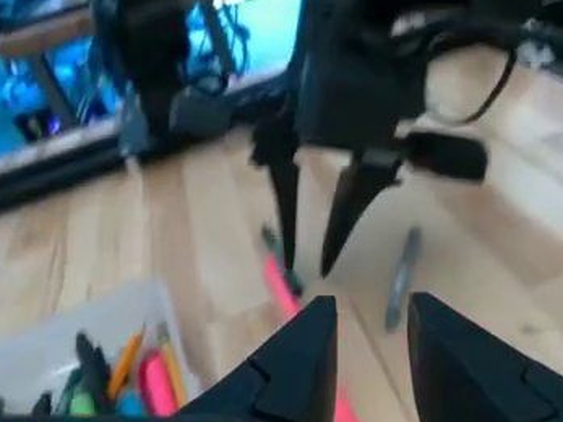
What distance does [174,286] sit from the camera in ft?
1.27

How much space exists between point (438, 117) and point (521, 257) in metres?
0.21

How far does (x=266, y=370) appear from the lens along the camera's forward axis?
2.80 inches

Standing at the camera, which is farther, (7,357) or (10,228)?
(10,228)

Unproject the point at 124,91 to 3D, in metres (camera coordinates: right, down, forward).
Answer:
(-0.166, -0.127, 0.580)

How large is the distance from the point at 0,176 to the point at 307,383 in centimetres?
65.9

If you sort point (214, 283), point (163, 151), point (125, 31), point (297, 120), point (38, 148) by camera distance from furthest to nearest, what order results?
point (38, 148)
point (163, 151)
point (125, 31)
point (214, 283)
point (297, 120)

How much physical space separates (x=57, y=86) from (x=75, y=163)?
1371mm

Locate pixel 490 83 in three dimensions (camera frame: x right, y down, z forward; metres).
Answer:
(0.211, -0.128, 0.515)

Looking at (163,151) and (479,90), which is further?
(163,151)

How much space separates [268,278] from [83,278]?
0.17 m

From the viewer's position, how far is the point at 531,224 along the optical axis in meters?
0.33

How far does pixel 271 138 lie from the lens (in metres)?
0.30

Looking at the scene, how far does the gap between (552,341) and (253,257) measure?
209 millimetres

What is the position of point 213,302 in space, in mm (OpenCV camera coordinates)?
(-45, 62, 357)

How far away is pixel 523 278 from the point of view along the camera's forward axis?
0.959 ft

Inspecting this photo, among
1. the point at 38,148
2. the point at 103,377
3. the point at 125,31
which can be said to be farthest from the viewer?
the point at 38,148

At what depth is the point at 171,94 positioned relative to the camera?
0.57 meters

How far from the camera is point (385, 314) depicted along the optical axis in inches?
11.77

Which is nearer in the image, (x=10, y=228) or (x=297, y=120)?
(x=297, y=120)

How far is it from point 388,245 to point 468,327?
0.891 feet

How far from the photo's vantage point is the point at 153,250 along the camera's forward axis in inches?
17.08

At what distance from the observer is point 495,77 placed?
0.53m
